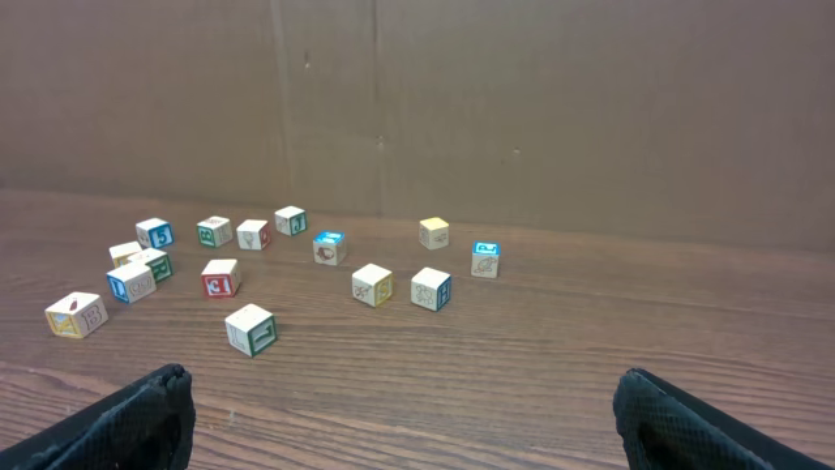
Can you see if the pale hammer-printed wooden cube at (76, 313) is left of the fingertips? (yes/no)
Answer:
yes
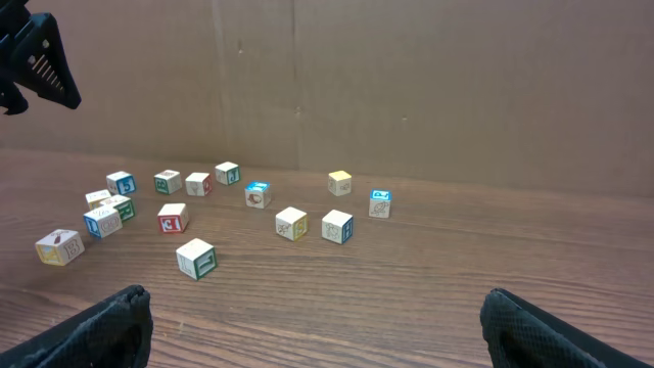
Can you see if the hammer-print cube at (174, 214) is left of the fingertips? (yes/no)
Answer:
yes
